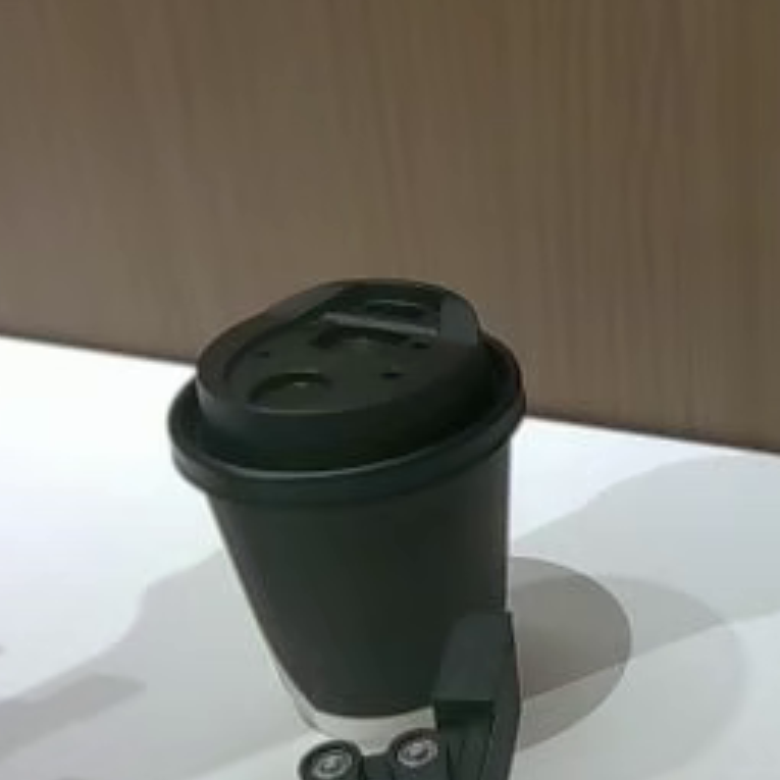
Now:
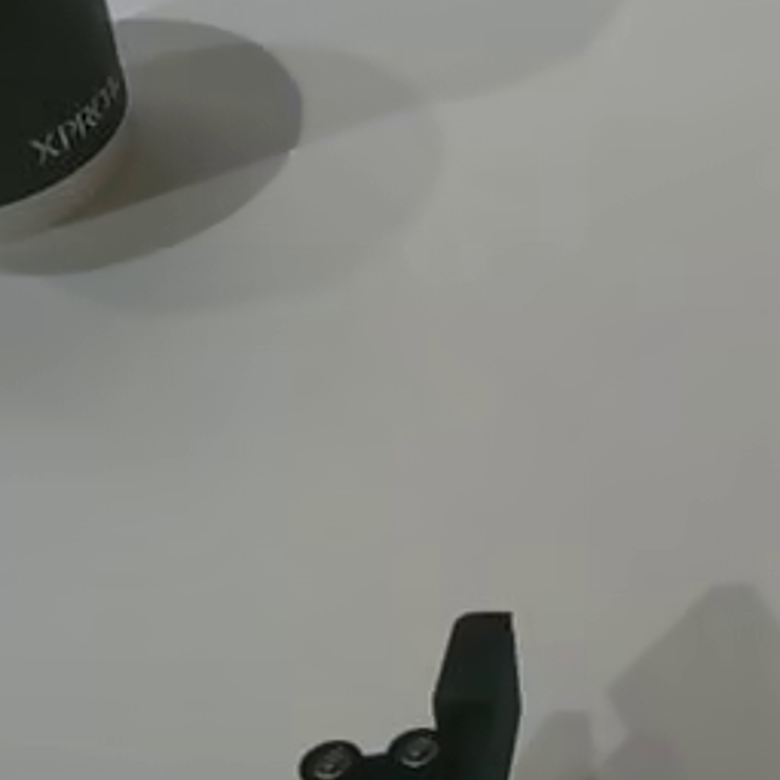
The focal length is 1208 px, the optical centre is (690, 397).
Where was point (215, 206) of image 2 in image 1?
[573, 706]
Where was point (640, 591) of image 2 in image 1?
out of view
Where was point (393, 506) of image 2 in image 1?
out of view
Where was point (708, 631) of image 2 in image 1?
out of view
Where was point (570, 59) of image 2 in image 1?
out of view
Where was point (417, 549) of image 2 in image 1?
out of view
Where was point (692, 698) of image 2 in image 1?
out of view
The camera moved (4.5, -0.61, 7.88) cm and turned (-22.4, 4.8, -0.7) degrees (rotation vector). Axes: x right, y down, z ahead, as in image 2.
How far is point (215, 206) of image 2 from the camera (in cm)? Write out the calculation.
In image 1: (573, 706)
Lens distortion: small
With the camera's turn undone = (573, 706) rotated by (22.4, -4.8, 0.7) degrees = (471, 225)
Disparity in x = 471 − 215 = 256 px
Pixels from centre = 471 − 690 = -219 px
Depth = (focal length × move right − pixels from centre × move ahead) / disparity = (1208 × 4.5 − (-219) × 7.88) / 256 = (5436 − (-1725.72)) / 256 = 7161.72 / 256 = 28.0 cm
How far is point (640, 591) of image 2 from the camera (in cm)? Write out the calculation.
In image 1: out of view, so can't triangulate
Depth ≈ 22.3 cm
